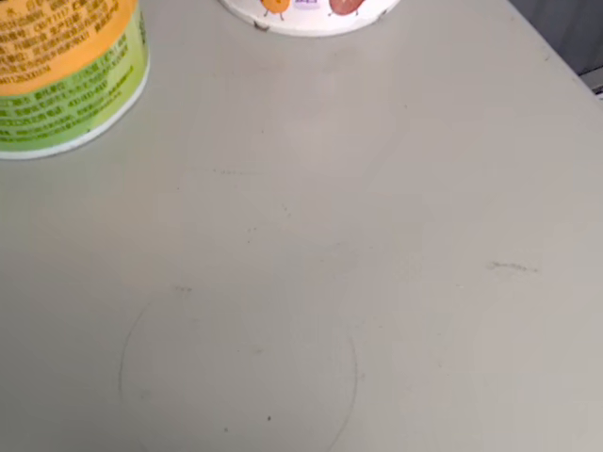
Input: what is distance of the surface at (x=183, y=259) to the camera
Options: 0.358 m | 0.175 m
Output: 0.175 m
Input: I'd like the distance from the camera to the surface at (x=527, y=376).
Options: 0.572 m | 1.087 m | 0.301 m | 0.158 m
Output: 0.158 m
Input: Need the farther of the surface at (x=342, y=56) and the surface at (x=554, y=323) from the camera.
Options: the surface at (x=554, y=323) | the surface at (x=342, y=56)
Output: the surface at (x=342, y=56)
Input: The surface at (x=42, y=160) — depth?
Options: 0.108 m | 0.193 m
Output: 0.193 m
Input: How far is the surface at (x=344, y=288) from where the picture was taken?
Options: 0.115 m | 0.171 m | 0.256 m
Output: 0.171 m
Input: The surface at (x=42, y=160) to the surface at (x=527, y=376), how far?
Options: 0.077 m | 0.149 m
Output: 0.149 m
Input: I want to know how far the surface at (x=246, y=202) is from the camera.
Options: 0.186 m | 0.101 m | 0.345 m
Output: 0.186 m
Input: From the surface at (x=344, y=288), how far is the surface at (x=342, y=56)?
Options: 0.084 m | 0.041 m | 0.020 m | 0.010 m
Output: 0.084 m
